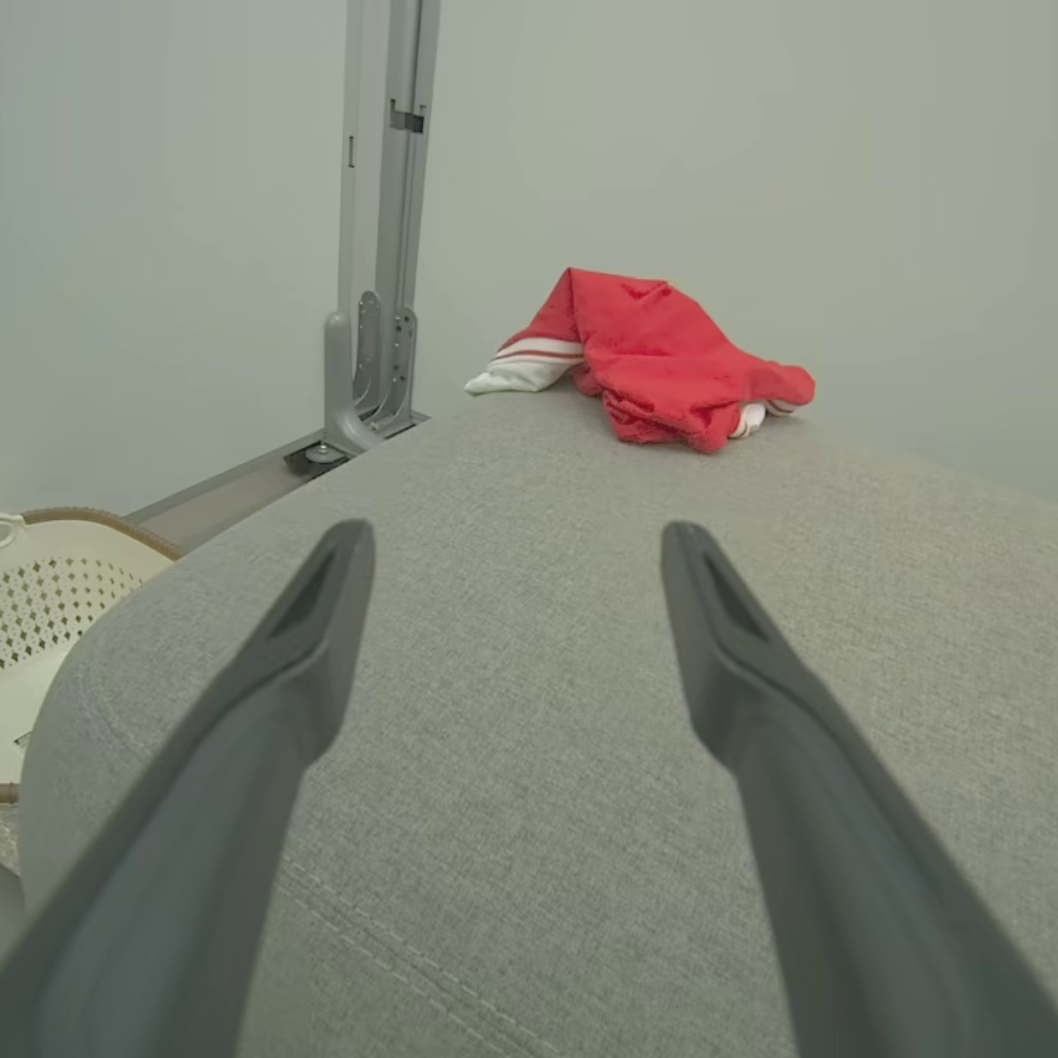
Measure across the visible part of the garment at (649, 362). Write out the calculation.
True span ≈ 20.9 cm
Edge pixels: (529, 325), (794, 408)
Span in the image = √((794 - 529)² + (408 - 325)²) = 278 px
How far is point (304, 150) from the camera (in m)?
0.808
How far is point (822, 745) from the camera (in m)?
0.068
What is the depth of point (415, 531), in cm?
35.4
